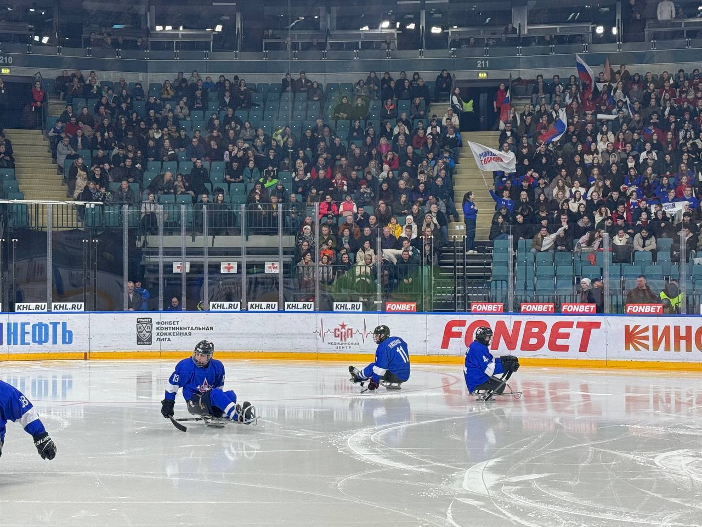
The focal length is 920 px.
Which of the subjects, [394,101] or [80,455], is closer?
[80,455]

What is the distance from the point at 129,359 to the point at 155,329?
0.91 meters

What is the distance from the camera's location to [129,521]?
6504 mm

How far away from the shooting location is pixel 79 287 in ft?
66.3

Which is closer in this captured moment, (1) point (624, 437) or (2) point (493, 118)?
(1) point (624, 437)

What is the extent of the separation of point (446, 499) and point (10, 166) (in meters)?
19.9

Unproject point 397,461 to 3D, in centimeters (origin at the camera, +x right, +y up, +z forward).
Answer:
(44, -188, 872)

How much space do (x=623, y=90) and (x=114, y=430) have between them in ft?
62.5

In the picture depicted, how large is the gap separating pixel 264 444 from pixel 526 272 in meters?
10.1

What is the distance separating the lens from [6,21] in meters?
27.1

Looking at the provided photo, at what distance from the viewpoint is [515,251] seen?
18.5m

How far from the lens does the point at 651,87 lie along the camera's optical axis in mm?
24875

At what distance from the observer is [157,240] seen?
20.2 meters

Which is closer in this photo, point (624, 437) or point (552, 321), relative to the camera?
point (624, 437)

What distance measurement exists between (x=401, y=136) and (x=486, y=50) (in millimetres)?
5052

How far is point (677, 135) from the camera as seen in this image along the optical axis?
2358 centimetres

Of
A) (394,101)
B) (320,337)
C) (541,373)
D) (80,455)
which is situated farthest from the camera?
(394,101)

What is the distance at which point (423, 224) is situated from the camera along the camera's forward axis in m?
20.2

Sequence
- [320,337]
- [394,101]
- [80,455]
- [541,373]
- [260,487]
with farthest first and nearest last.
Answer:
[394,101] → [320,337] → [541,373] → [80,455] → [260,487]

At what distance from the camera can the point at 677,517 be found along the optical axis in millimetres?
6621

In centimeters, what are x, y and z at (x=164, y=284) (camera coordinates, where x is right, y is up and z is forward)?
(-416, -47, 2052)

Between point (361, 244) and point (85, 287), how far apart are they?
6153 mm

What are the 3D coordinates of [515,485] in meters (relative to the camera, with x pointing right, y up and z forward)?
(1.38, -1.86, 7.71)
